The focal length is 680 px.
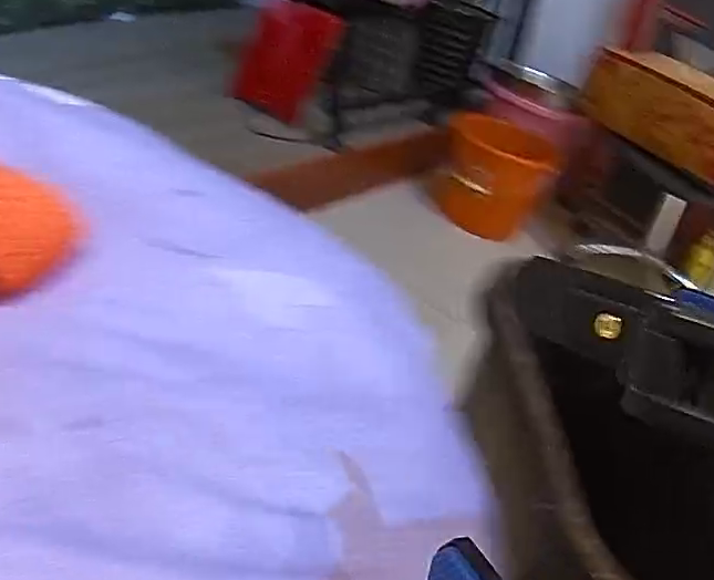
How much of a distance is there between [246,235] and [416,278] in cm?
132.1

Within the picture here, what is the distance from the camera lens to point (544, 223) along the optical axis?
2033 millimetres

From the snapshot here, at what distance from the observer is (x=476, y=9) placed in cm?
209.0

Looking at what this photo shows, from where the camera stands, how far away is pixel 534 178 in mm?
1751

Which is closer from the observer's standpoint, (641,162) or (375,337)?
(375,337)

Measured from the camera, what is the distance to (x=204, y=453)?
6.96 inches

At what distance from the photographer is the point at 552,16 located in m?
2.24

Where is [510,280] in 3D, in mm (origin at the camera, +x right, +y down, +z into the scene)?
(93, -7, 402)

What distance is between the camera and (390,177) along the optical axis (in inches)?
75.83

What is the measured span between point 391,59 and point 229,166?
62.7 cm

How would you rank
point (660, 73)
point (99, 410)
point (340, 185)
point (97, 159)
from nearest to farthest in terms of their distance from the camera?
point (99, 410)
point (97, 159)
point (660, 73)
point (340, 185)

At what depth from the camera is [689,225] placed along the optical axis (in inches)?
72.74

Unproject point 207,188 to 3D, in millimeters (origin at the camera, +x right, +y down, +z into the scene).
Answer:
(-64, -45, 290)

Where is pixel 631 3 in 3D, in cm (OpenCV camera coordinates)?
(90.4, -87.7, 187.0)

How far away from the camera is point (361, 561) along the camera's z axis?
0.16m

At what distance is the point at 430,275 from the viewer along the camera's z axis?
159.9cm

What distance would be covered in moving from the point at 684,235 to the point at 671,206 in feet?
0.58

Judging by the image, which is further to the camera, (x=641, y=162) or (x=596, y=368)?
(x=641, y=162)

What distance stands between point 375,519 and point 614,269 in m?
1.90

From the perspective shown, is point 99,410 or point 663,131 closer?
point 99,410

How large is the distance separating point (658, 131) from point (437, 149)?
2.438 ft

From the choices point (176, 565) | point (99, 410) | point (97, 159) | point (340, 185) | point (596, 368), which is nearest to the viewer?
point (176, 565)

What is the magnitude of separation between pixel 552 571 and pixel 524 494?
52 millimetres
